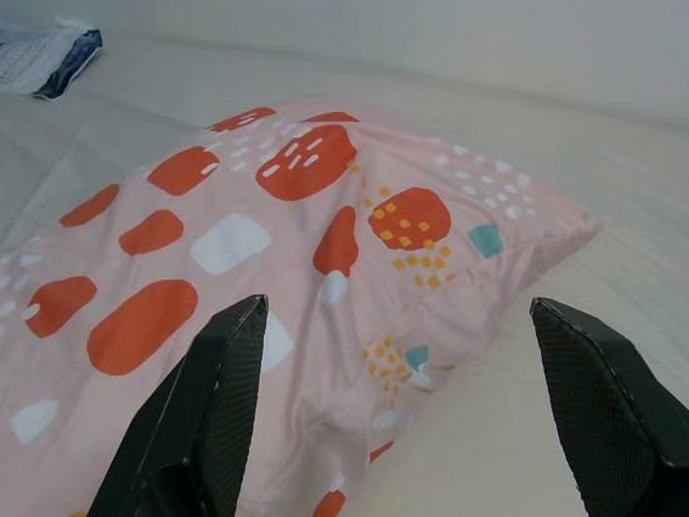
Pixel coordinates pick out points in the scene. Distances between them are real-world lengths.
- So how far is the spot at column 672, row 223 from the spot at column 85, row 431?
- 80.6 cm.
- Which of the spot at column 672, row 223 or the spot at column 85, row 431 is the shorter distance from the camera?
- The spot at column 85, row 431.
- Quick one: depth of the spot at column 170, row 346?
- 32.1 cm.
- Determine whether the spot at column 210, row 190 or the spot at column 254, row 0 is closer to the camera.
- The spot at column 210, row 190.
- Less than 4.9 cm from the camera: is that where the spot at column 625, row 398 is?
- No.
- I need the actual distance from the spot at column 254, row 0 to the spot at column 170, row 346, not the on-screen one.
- 72.3 cm.
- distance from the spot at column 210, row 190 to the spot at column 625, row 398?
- 37.4 cm.
